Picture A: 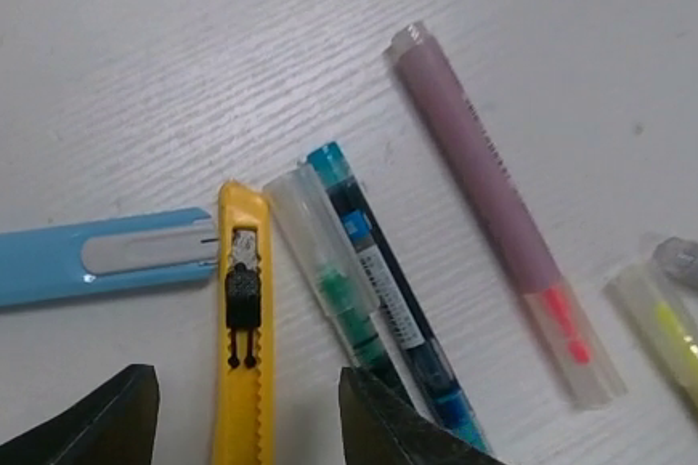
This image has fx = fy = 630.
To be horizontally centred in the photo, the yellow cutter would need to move right.
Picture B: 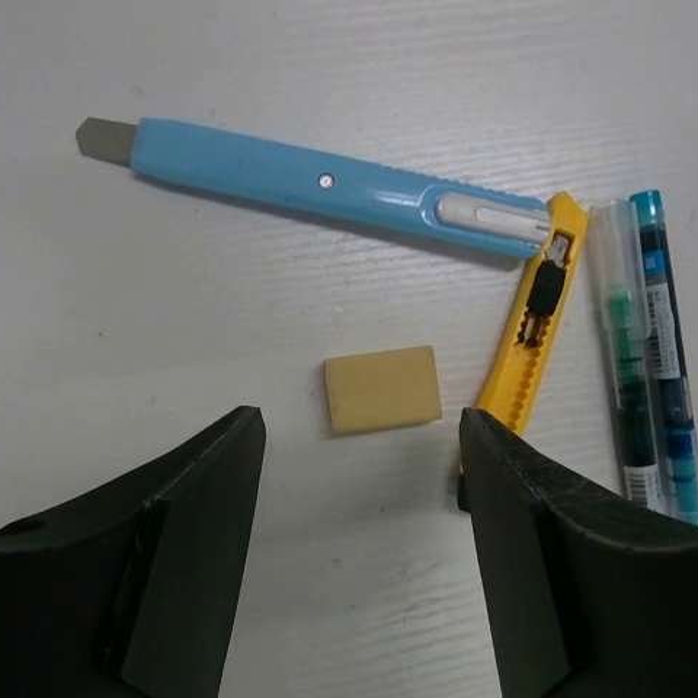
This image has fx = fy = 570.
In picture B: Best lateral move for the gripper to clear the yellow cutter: left.
